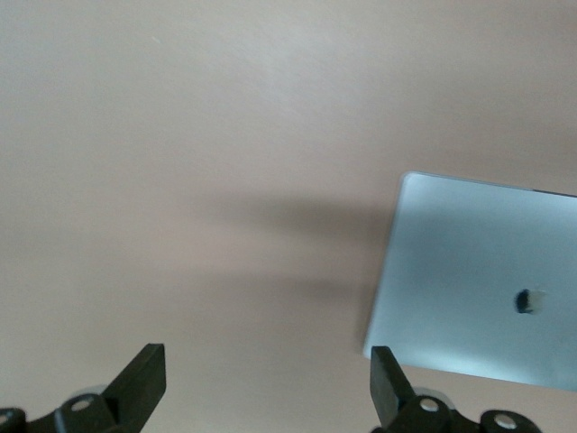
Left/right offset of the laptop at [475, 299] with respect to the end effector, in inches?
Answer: 7.9 in to the right
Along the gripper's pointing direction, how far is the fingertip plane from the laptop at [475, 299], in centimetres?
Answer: Approximately 19.3 cm
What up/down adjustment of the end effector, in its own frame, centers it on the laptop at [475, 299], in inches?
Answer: 1.5 in down
